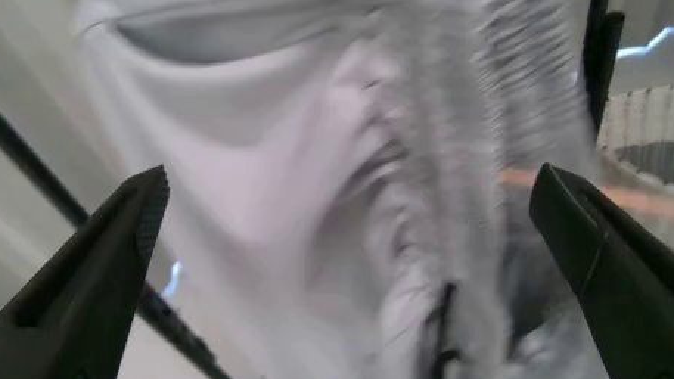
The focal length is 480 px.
The camera is separated from point (x=44, y=47) by ninety-seven centimetres.
The estimated depth of point (x=600, y=62) from the camera is seventy-two centimetres.
The distance from point (x=600, y=62) to point (x=80, y=93) is one hundred four centimetres.
